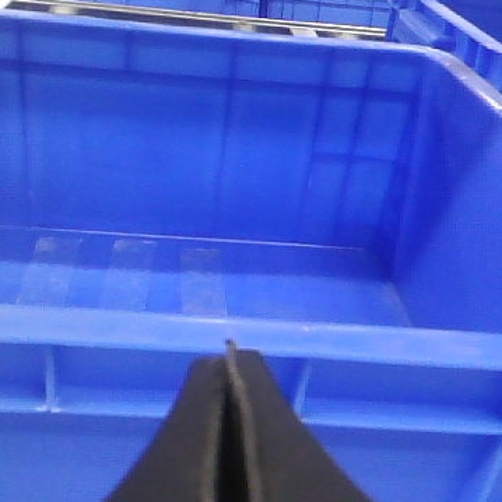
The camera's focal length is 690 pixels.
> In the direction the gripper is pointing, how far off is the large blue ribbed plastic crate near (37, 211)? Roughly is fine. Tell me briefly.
The large blue ribbed plastic crate near (37, 211): 378 millimetres.
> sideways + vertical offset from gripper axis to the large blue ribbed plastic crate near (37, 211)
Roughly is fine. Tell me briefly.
You'd move 136 millimetres left and 103 millimetres down.
